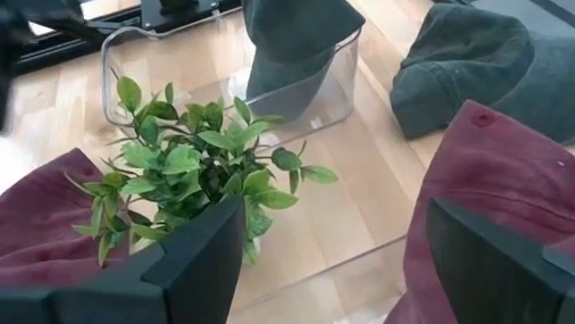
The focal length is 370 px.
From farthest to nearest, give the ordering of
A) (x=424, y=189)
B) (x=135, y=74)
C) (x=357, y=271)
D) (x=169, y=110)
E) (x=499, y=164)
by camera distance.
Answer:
(x=135, y=74), (x=357, y=271), (x=169, y=110), (x=424, y=189), (x=499, y=164)

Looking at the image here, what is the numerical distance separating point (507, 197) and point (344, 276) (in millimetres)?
184

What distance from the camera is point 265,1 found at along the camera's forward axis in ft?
1.137

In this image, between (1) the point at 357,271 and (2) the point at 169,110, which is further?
(1) the point at 357,271

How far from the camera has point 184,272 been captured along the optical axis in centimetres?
6.7

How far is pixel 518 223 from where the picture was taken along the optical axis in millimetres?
149

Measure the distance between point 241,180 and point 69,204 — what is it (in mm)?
247

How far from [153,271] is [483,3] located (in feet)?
7.451

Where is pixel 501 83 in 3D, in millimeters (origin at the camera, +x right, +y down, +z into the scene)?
(211, -77, 353)

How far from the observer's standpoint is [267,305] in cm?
31.5

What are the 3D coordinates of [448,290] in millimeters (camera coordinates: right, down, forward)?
(41, 33, 92)

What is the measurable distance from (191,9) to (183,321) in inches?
24.61

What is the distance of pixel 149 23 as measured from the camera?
1.970 feet

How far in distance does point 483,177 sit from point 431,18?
345 millimetres

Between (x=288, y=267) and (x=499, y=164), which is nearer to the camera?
(x=499, y=164)

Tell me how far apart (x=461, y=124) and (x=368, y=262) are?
6.83 inches

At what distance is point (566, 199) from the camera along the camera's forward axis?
0.145 meters

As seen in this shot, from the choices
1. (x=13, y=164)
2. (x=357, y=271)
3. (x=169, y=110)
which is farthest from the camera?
(x=13, y=164)

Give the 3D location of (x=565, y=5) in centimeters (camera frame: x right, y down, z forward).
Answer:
(138.3, -78.0, 176.4)

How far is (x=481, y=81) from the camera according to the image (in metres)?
0.354

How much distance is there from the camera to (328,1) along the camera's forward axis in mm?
335

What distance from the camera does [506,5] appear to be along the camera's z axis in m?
1.849

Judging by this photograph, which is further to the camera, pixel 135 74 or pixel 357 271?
pixel 135 74
